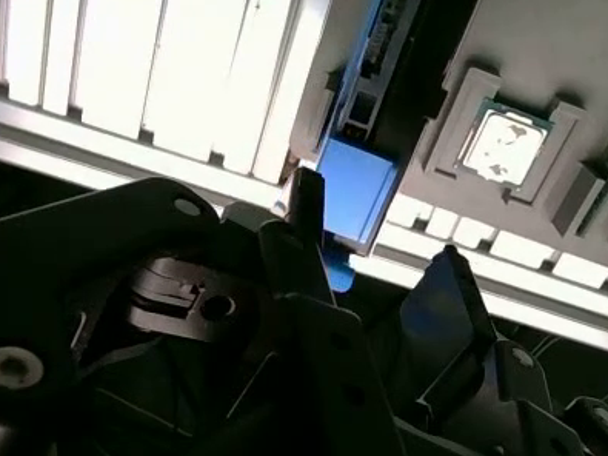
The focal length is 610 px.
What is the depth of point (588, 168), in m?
0.310
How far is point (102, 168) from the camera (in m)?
0.342
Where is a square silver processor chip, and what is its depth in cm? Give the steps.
Position in the image: (504, 145)
Endpoints: (487, 177), (519, 113)
Span in the image = √((519 - 487)² + (177 - 113)²) = 72 px
Actual span ≈ 3.5 cm
Distance from the camera = focal length × actual span / span in the image = 610 × 3.5 / 72 = 29.7 cm
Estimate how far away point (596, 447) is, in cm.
11.2
